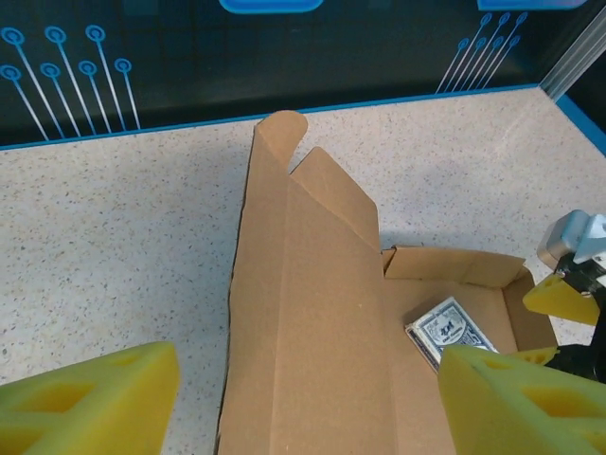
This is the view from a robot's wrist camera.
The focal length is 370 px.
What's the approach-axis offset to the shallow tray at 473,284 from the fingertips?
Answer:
Something like 303 millimetres.
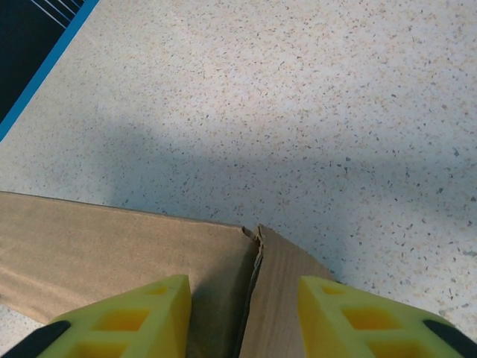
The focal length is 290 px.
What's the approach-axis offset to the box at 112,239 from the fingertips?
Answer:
Something like 32 millimetres.
